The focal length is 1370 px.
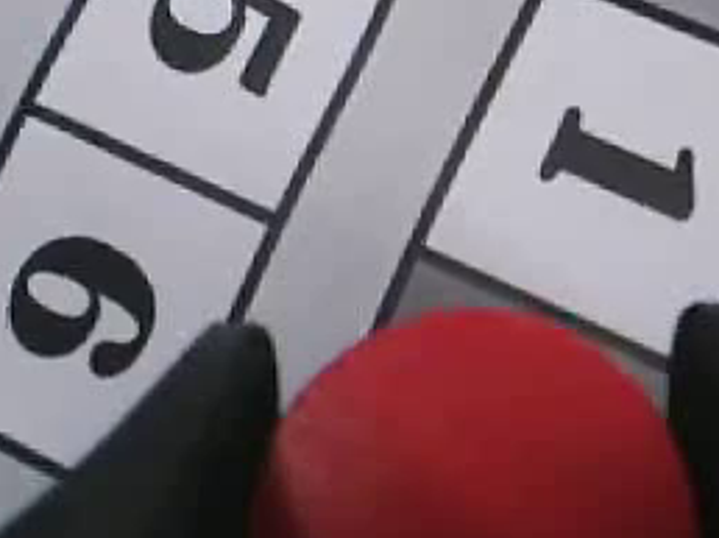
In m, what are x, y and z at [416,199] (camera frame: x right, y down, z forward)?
(0.008, -0.010, 0.198)

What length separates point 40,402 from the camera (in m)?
0.207

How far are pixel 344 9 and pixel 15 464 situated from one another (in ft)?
0.267

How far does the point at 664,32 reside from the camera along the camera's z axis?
0.192m

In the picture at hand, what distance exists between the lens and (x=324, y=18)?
0.203m

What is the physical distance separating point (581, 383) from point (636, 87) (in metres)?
0.095

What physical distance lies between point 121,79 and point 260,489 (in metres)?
0.116

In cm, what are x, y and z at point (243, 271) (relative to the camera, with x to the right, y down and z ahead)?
(-1.7, 0.0, 20.2)

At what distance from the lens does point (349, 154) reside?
0.659 feet

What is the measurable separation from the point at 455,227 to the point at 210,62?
0.045m

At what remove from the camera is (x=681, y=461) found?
0.346ft

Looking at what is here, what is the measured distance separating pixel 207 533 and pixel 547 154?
113mm

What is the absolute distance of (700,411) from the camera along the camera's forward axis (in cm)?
10.5

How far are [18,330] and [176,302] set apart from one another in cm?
2.5

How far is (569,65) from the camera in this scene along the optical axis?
0.639 feet

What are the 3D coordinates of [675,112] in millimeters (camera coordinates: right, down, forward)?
(45, -22, 191)

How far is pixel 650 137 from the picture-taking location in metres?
0.191

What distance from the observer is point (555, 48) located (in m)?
0.196
